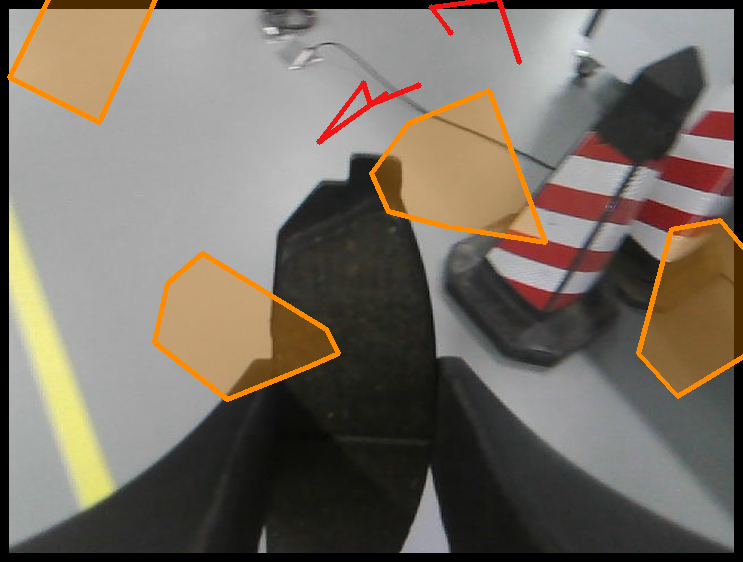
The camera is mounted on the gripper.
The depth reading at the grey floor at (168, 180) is 4.8ft.
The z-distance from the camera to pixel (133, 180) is 4.7ft.
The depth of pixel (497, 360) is 4.2ft.
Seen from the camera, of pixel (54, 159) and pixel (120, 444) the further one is pixel (54, 159).
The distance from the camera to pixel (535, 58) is 6.7ft.
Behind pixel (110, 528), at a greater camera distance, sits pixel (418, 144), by 5.3ft.
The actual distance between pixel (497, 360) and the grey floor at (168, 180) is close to 3.1ft.
